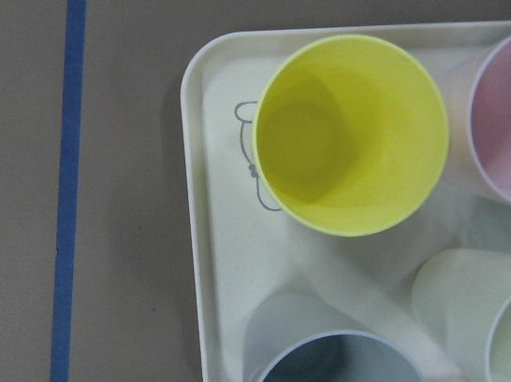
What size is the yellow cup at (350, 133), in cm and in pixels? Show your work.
Real span ≈ 7.6 cm
Edge pixels: (350, 35), (350, 236)
Apparent span = 236 - 35 = 201 px
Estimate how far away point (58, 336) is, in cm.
24.2
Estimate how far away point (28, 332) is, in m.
0.240
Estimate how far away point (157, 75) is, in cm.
23.9
